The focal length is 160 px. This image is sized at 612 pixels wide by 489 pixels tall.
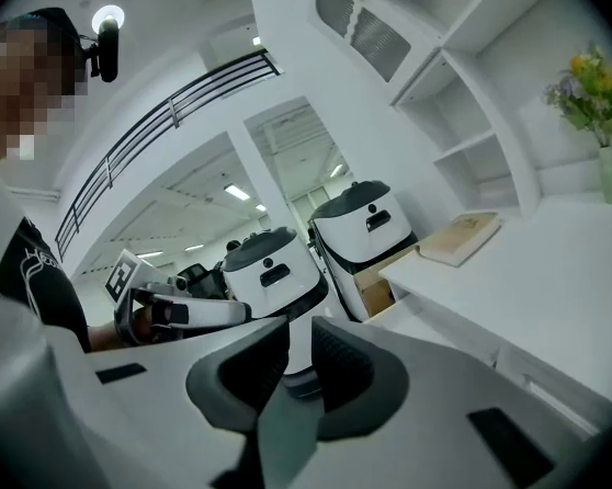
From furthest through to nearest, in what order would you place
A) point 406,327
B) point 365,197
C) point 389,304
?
point 365,197
point 389,304
point 406,327

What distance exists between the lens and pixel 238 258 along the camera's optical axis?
85.9 cm

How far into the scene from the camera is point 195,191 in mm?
2705

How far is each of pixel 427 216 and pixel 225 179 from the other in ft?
10.843

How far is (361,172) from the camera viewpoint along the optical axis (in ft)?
4.915

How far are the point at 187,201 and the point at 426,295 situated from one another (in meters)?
3.550

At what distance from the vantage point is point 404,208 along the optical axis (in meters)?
1.181

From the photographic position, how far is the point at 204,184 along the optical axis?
8.778 feet

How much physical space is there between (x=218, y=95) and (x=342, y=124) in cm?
185.9

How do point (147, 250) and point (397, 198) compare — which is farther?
point (147, 250)

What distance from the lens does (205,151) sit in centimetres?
166.9

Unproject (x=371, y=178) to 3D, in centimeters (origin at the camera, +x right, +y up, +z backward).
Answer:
(60.2, 59.7, -139.3)

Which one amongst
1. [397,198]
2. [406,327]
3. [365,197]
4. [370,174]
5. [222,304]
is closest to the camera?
[222,304]

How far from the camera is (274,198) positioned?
5.484ft

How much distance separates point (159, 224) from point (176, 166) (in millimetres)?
2197

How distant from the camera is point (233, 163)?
2594mm

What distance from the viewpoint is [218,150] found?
80.21 inches

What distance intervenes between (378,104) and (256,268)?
1.244 metres

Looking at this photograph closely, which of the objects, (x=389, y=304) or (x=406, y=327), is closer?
(x=406, y=327)

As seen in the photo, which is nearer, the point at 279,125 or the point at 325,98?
the point at 325,98

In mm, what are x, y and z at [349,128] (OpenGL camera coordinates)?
(399, 1015, -1251)

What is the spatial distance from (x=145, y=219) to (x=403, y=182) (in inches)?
160.62

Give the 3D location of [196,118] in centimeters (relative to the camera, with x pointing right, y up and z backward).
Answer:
(-131.9, 153.0, -144.8)
